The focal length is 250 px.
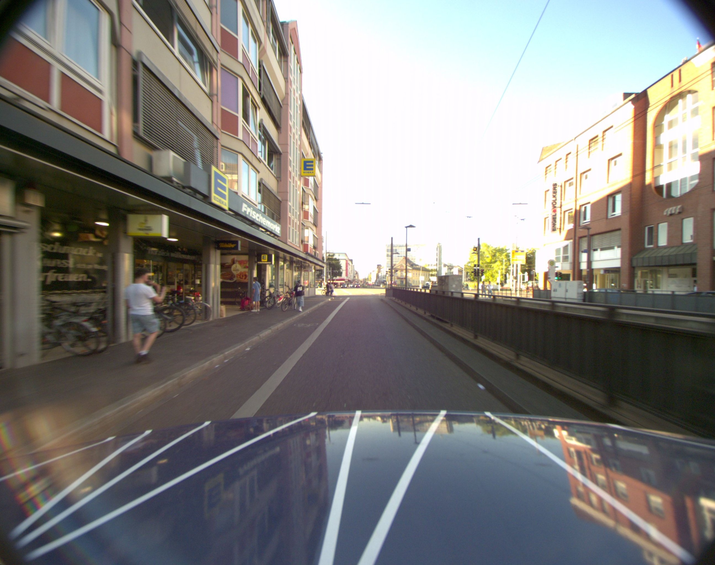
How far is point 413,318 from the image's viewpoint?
33.6 feet

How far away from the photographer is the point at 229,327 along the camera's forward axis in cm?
880

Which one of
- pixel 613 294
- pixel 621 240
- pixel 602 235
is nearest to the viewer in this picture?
pixel 613 294

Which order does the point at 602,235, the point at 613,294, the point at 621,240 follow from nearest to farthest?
1. the point at 613,294
2. the point at 621,240
3. the point at 602,235

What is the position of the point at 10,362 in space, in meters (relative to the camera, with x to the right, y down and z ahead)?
(-5.33, 1.18, 3.85)

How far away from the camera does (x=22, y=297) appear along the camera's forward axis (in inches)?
156

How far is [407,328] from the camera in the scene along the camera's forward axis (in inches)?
351

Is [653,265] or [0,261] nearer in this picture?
[0,261]

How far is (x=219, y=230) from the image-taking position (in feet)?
25.5

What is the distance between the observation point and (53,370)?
14.1 ft

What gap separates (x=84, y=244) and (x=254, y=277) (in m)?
5.85

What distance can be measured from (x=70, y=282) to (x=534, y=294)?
2435 cm

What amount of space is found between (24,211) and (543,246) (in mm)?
38934

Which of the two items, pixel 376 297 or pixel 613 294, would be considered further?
pixel 376 297

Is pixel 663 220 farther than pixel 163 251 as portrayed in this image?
Yes

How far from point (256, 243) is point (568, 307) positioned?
1615 cm

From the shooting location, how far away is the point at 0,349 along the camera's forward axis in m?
3.77

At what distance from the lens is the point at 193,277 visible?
495 inches

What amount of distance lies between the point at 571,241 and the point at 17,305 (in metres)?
36.4

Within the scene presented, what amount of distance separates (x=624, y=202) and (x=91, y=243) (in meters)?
34.1

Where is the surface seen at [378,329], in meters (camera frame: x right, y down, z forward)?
(0.68, 1.55, 8.75)

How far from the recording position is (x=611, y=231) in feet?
74.3

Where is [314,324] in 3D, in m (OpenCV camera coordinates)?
(-1.81, 1.58, 10.27)
